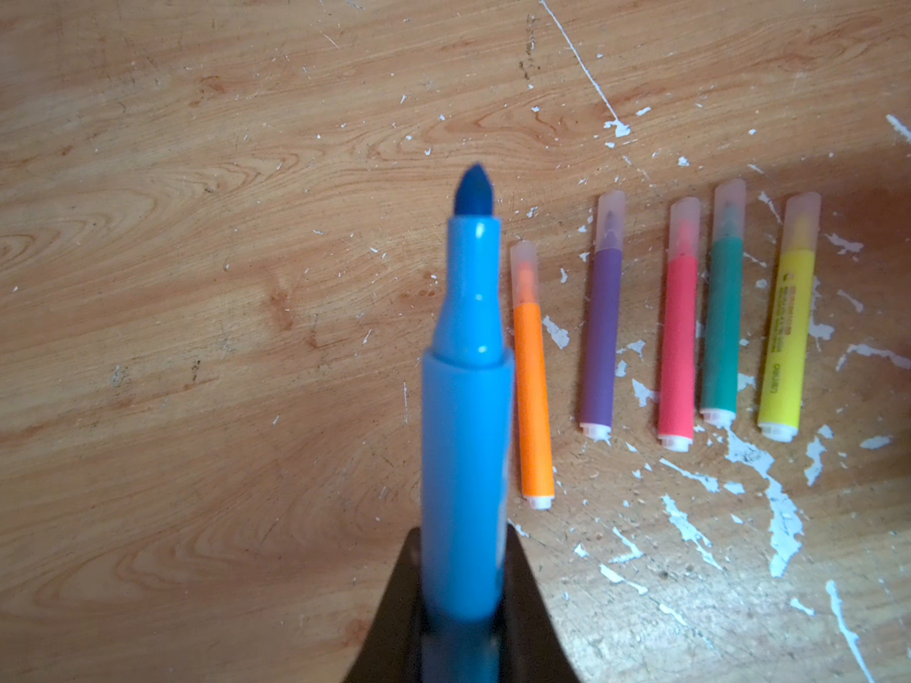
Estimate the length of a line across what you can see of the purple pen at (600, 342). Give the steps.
Physical size ~ 13.5 cm
Edge pixels: (594, 439), (610, 191)
Size in the image = sqrt((610 - 594)**2 + (439 - 191)**2) = 249 px
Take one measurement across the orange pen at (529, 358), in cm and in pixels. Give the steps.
Physical size ~ 13.5 cm
Edge pixels: (522, 241), (539, 509)
Size in the image = sqrt((539 - 522)**2 + (509 - 241)**2) = 269 px
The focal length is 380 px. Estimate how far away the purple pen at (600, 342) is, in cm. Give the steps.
Depth = focal length * physical size / size in the image = 380 * 13.5 / 249 = 20.6 cm
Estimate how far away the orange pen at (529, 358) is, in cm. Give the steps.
Depth = focal length * physical size / size in the image = 380 * 13.5 / 269 = 19.1 cm
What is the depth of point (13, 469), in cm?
21.8
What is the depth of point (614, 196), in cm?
22.9
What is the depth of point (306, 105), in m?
0.277
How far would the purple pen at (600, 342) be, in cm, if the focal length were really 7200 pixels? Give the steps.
Depth = focal length * physical size / size in the image = 7200 * 13.5 / 249 = 390.4 cm
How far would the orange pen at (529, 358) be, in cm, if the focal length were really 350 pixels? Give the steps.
Depth = focal length * physical size / size in the image = 350 * 13.5 / 269 = 17.6 cm
